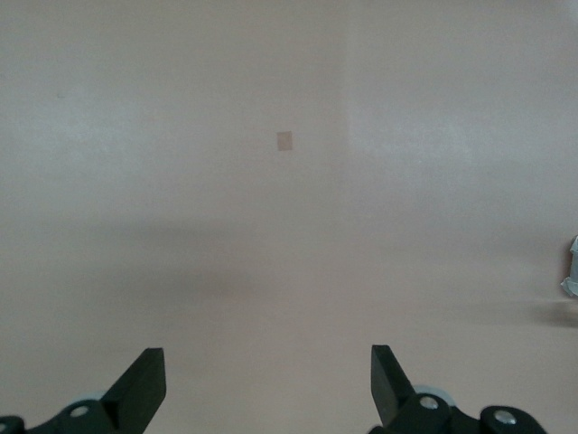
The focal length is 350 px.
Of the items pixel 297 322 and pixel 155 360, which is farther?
pixel 297 322

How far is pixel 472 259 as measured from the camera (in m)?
0.573

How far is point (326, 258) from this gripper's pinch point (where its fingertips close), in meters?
0.420

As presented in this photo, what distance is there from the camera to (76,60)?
1.811 feet

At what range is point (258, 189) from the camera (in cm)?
56.9

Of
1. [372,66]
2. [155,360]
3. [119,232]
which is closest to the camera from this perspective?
[155,360]

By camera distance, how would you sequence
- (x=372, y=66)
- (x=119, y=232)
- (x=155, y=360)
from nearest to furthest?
(x=155, y=360) → (x=372, y=66) → (x=119, y=232)

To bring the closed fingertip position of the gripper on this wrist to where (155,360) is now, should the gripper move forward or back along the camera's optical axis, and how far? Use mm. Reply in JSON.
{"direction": "back", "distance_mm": 19}

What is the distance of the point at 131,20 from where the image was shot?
542mm

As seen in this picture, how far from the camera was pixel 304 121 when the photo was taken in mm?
554

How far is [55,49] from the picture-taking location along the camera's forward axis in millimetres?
551

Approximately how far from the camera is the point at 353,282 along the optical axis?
58.2 cm

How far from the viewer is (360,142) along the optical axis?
0.556 meters

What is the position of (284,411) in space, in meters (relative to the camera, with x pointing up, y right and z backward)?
(-0.336, -0.012, -0.613)

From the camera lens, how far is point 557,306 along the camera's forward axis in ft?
1.899

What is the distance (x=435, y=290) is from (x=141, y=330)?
50.6 cm

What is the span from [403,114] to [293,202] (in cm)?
22.2

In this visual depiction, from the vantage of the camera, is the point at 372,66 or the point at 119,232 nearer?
the point at 372,66

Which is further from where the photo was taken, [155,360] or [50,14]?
[50,14]

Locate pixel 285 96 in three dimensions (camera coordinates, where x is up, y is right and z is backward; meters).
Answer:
(0.196, -0.009, -0.550)

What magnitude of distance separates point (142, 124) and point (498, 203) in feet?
1.935

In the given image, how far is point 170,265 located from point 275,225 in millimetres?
189

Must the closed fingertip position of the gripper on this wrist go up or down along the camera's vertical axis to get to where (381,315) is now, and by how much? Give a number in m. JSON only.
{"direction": "down", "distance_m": 0.096}

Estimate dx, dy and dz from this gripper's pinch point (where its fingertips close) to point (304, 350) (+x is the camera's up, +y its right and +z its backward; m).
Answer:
(-0.159, 0.033, -0.434)

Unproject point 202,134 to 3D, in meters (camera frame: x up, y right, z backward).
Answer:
(0.139, -0.143, -0.561)

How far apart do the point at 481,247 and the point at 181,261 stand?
0.498 metres

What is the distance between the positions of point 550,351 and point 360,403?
33.3cm
